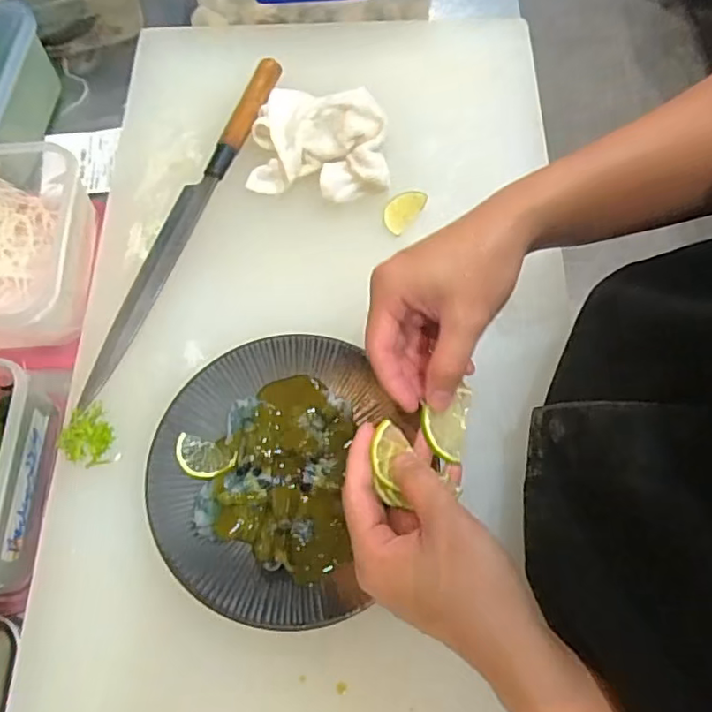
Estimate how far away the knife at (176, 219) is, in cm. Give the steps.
Edges: (274, 59), (78, 408)
Physical size across the view: about 34.5 cm
Size in the image = sqrt((274 - 78)^2 + (408 - 59)^2) = 400 px
Focal length: about 570 px
Distance = focal length * physical size / size in the image = 570 * 34.5 / 400 = 49.2 cm
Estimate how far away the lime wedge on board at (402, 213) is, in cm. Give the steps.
Edges: (424, 192), (390, 233)
Physical size across the view: about 4.5 cm
Size in the image = sqrt((424 - 390)^2 + (233 - 192)^2) = 53 px
Distance = focal length * physical size / size in the image = 570 * 4.5 / 53 = 48.4 cm
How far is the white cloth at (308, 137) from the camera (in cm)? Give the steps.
Edges: (246, 179), (390, 179)
Physical size across the view: about 12.6 cm
Size in the image = 390 - 246 = 144 px
Distance = focal length * physical size / size in the image = 570 * 12.6 / 144 = 49.9 cm
